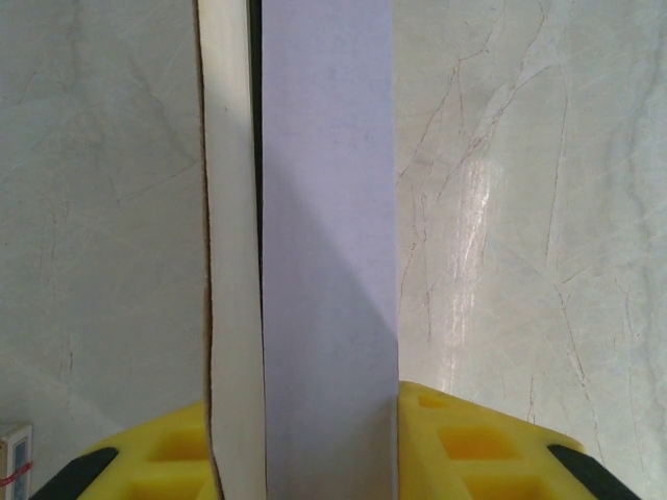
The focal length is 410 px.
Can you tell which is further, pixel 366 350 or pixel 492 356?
pixel 492 356

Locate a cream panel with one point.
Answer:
(231,208)

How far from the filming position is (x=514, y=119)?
0.235 meters

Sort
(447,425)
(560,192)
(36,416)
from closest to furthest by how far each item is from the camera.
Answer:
(447,425) → (36,416) → (560,192)

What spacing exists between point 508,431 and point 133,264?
0.606ft

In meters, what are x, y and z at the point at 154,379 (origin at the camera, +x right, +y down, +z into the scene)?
(-0.084, 0.063, 0.199)

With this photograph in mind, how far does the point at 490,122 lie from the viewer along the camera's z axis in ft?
0.764

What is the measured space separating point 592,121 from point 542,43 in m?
0.055

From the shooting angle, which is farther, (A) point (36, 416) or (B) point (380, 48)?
(A) point (36, 416)

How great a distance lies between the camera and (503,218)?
0.229m

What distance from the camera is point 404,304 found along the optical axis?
0.218 meters

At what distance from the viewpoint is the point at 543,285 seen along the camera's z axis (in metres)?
0.229

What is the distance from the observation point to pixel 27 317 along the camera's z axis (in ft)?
0.633

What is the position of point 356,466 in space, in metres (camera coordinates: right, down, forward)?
(0.006, 0.040, 0.076)

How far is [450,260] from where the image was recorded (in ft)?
0.732

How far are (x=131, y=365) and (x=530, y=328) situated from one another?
0.691 feet

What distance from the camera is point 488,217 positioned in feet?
0.748

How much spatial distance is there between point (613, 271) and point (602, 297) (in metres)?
0.017

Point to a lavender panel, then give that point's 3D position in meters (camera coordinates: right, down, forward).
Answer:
(329, 208), at (0.000, -0.008, 0.077)
